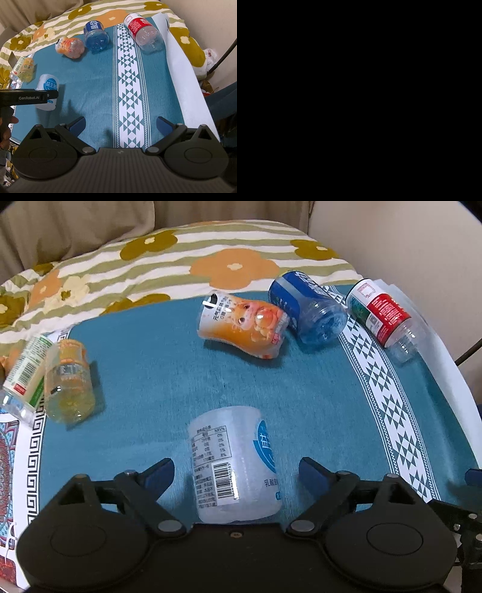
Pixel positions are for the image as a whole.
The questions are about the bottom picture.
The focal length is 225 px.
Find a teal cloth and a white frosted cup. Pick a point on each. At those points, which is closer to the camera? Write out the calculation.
Teal cloth: at (157, 388), depth ≈ 22.6 cm
White frosted cup: at (234, 467), depth ≈ 13.1 cm
Comparison: 13.1 < 22.6
Closer to the camera: white frosted cup
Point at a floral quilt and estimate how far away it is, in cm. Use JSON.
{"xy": [181, 261], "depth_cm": 65.1}
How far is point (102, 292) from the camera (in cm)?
61.4
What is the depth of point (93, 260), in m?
0.69
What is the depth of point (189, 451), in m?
0.20
